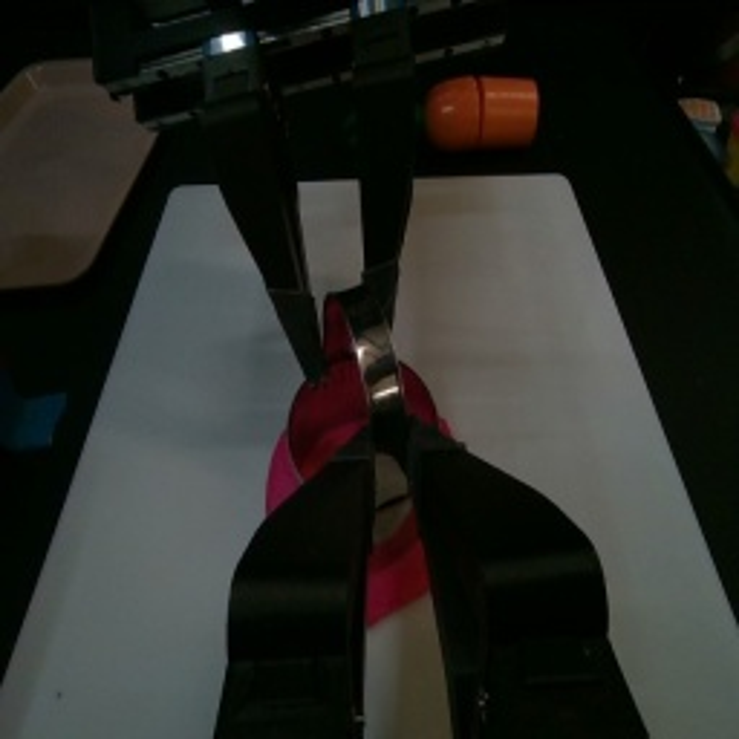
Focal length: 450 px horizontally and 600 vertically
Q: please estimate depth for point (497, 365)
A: Approx. 22.0 centimetres
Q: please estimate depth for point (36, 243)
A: Approx. 26.4 centimetres
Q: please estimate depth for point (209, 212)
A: Approx. 27.5 centimetres
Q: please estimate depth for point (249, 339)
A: Approx. 22.8 centimetres
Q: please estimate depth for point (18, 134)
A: Approx. 32.1 centimetres
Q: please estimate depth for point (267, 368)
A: Approx. 22.0 centimetres
